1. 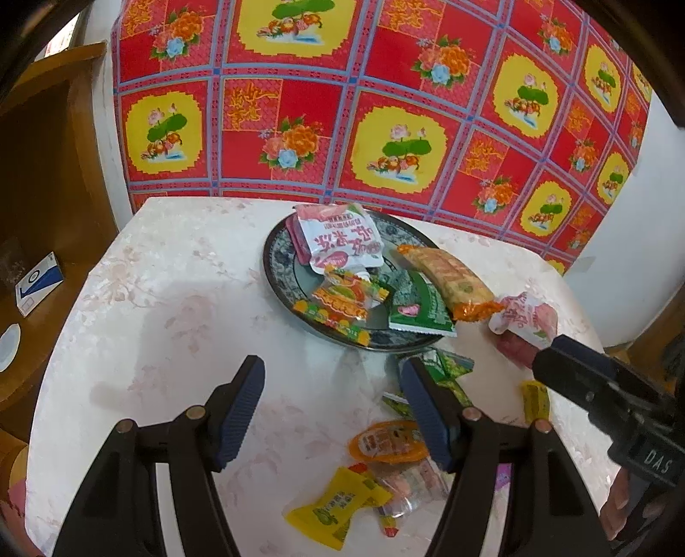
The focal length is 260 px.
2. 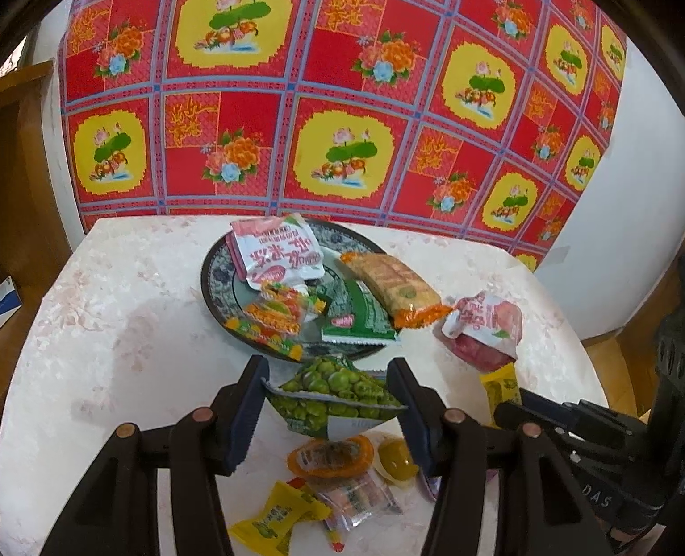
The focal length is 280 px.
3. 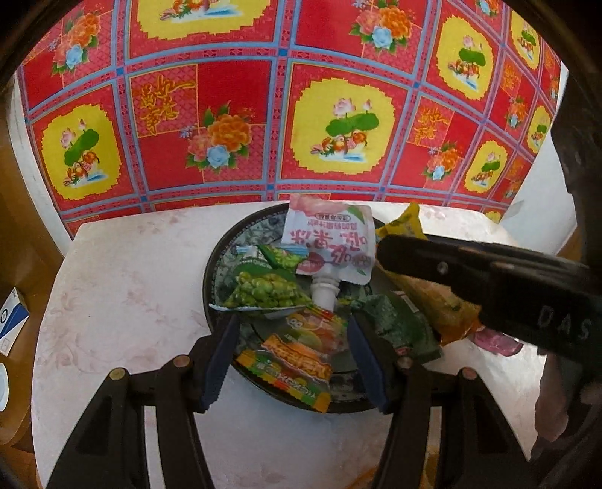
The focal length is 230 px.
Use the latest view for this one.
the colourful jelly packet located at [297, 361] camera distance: 0.10 metres
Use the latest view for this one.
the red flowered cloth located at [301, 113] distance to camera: 0.19 metres
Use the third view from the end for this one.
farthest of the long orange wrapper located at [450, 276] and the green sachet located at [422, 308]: the long orange wrapper
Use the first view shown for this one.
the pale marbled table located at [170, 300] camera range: 0.18 metres
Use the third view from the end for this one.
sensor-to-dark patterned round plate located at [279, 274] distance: 0.20 metres
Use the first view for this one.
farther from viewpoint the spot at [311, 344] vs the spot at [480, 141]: the spot at [480, 141]
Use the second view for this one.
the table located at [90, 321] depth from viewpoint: 0.15 metres
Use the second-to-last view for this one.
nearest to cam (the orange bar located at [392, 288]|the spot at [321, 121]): the orange bar located at [392, 288]
